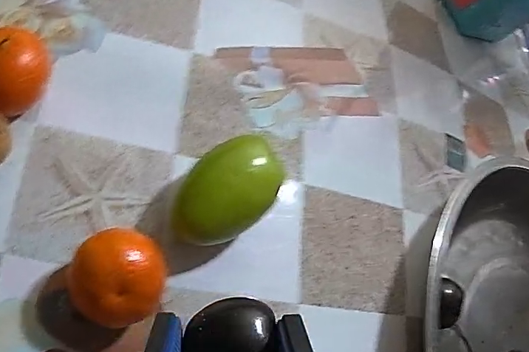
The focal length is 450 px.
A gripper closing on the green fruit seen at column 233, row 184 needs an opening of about 34 millimeters.
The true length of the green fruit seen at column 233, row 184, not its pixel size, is 52 millimeters.
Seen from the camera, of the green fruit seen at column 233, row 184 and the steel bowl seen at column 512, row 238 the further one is the steel bowl.
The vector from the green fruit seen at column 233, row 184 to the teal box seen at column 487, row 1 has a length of 299 millimeters.
